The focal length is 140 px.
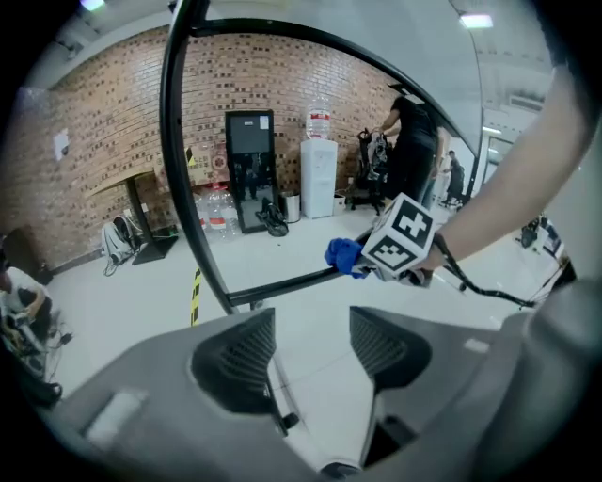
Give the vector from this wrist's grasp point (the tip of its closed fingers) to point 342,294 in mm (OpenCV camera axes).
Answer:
(164, 207, 553)

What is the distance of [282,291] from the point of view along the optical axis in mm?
273

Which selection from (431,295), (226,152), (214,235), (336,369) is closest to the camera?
(336,369)

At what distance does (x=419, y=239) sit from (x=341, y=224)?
127.1cm

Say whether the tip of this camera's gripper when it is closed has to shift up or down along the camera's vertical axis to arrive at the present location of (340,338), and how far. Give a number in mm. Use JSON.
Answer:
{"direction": "down", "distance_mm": 319}

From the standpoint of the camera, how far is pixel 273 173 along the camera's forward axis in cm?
104.3

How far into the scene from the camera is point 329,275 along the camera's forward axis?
11.83 inches

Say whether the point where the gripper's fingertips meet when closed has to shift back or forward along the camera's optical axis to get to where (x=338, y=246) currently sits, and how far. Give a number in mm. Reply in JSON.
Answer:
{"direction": "forward", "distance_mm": 176}

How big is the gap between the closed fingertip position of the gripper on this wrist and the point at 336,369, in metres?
0.47

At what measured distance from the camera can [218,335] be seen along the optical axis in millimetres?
53

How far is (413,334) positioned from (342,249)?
0.723ft

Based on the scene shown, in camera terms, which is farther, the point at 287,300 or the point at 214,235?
the point at 214,235

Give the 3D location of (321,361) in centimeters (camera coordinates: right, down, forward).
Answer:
(4.7, 41.7, 40.4)

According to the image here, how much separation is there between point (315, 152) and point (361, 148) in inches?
25.16

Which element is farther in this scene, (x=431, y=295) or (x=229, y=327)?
(x=431, y=295)

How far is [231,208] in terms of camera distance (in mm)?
1024

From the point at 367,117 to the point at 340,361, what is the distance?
8.199ft

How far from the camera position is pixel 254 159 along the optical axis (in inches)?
36.69

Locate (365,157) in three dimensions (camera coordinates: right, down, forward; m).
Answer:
(0.649, -0.938, 1.410)

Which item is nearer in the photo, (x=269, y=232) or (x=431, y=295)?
(x=431, y=295)

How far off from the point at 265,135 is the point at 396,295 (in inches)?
52.15

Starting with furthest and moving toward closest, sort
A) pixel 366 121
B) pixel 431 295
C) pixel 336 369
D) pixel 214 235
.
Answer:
pixel 366 121 > pixel 214 235 > pixel 431 295 > pixel 336 369

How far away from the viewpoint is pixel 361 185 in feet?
5.40

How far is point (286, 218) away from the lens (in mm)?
1389

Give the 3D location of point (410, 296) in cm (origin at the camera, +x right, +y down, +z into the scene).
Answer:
(54.4, 29.2, 63.3)

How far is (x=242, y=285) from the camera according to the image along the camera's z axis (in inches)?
27.18

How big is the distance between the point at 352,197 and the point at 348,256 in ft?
6.47
